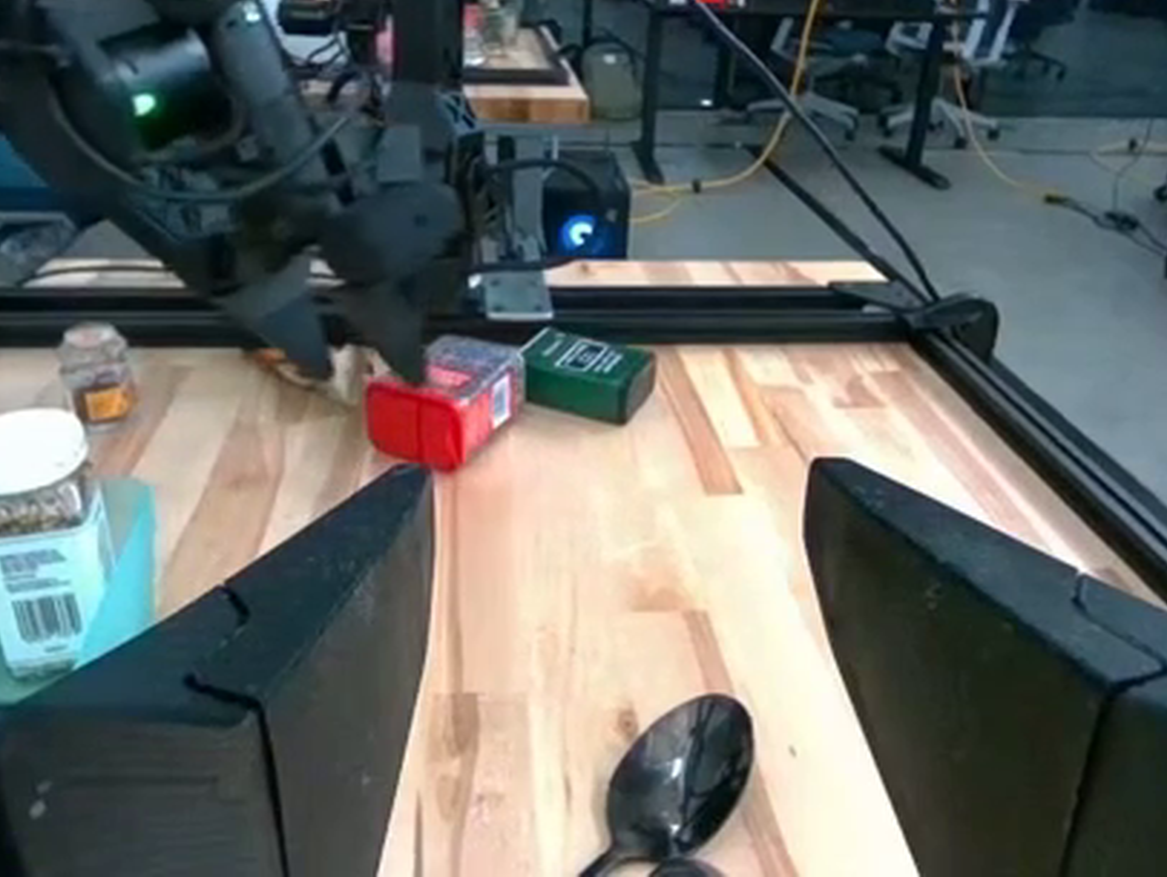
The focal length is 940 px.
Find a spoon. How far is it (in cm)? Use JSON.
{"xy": [682, 774], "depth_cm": 34.5}
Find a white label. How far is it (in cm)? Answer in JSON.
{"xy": [44, 570], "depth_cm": 36.6}
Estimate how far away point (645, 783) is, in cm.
34.6
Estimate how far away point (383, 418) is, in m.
0.563
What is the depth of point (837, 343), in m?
0.738
